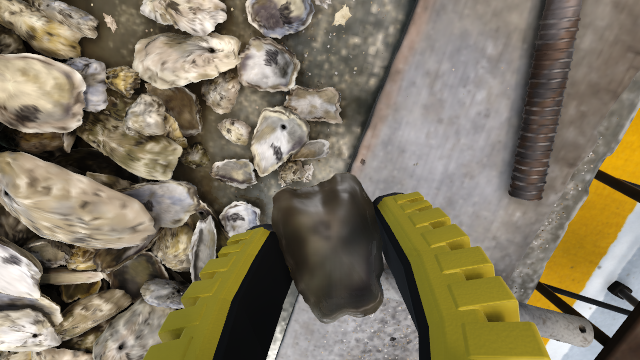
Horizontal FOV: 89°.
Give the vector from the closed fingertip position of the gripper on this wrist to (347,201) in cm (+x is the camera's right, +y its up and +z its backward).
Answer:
(0.7, 1.9, 0.6)

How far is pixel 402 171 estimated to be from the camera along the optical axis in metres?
0.263

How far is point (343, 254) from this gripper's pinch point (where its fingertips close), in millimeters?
9

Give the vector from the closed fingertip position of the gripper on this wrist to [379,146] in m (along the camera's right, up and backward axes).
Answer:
(0.043, 0.054, -0.121)

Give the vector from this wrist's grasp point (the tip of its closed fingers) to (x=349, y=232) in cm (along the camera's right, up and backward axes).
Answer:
(0.8, 0.5, 0.0)

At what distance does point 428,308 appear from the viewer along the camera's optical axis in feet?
0.243

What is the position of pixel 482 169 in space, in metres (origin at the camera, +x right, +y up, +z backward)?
(0.128, 0.008, -0.256)

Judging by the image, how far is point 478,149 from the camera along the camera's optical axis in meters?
0.252

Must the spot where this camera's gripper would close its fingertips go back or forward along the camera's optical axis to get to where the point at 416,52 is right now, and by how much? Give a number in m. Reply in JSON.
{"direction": "forward", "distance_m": 0.097}

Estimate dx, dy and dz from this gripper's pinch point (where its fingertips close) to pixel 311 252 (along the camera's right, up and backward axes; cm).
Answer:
(-0.8, -0.4, -0.4)

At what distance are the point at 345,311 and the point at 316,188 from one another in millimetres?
56

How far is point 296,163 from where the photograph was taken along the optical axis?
12.07 inches

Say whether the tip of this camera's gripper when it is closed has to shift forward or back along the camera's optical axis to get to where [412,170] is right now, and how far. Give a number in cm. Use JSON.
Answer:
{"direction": "forward", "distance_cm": 12.5}

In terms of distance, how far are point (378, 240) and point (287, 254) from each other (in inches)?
1.53

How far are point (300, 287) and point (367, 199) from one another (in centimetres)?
5.0

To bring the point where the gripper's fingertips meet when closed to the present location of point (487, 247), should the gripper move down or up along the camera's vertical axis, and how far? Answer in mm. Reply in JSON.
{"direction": "down", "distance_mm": 30}

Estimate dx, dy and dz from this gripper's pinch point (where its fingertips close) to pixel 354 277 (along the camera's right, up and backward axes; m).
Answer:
(0.011, -0.015, -0.006)

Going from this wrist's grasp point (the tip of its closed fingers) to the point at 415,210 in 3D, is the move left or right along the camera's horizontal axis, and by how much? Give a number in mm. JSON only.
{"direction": "right", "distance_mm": 29}

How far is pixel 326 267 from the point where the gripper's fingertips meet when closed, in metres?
0.013

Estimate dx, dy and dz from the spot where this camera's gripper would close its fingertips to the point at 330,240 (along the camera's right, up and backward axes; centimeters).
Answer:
(0.0, 0.1, -0.3)
